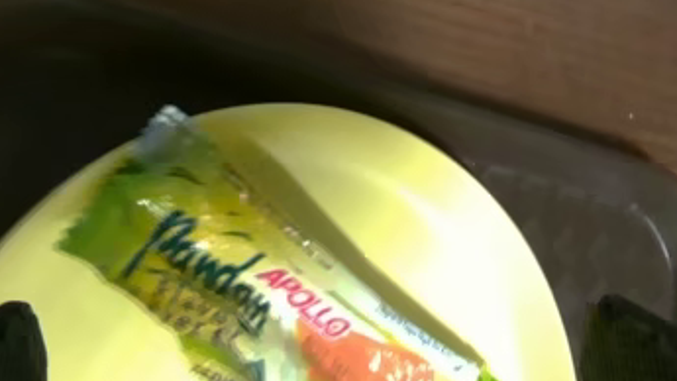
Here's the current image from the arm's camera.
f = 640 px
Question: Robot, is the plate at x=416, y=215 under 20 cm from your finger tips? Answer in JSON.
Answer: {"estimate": true}

